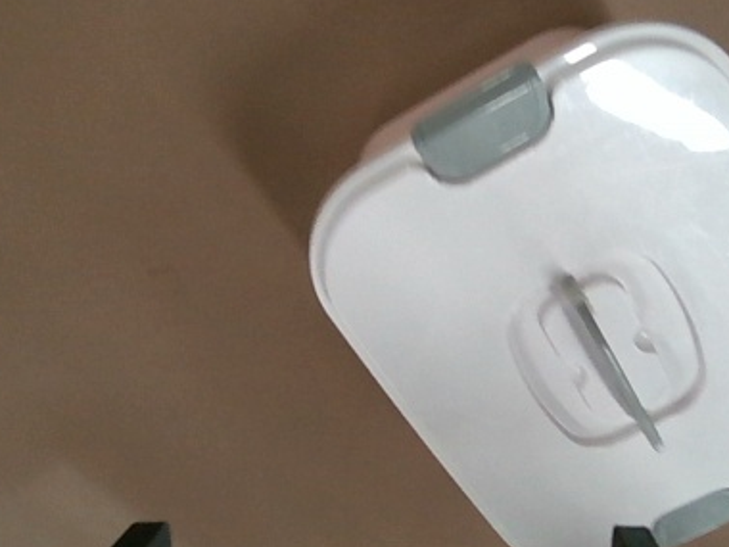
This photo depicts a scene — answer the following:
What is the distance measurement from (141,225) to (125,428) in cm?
18.4

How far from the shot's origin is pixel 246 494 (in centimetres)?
65.7

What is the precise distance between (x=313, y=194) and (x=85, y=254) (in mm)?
168

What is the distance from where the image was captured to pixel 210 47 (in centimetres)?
47.9

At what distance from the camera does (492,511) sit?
0.463 metres

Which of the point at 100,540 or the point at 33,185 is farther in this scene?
the point at 100,540

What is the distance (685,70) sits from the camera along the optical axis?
33.0cm

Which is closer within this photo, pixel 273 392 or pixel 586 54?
pixel 586 54

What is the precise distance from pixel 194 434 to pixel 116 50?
0.308m

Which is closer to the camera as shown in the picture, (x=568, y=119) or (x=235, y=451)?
(x=568, y=119)

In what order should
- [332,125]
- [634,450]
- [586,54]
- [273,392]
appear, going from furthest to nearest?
[273,392] → [332,125] → [634,450] → [586,54]

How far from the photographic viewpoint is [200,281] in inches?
21.95

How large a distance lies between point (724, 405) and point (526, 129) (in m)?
0.220

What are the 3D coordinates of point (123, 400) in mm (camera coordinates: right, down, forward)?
(-189, 100, 607)

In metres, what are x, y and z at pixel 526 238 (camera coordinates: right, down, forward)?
(0.082, -0.017, 0.370)

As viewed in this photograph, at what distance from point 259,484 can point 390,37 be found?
0.391 m

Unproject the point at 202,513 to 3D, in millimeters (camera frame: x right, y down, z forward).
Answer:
(-141, 211, 666)

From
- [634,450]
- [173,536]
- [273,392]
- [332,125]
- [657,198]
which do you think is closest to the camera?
[657,198]

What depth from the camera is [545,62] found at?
1.106ft

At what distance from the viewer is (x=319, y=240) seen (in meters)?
0.376

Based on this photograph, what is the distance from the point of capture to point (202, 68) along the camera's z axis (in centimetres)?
48.5

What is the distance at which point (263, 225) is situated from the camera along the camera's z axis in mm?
536
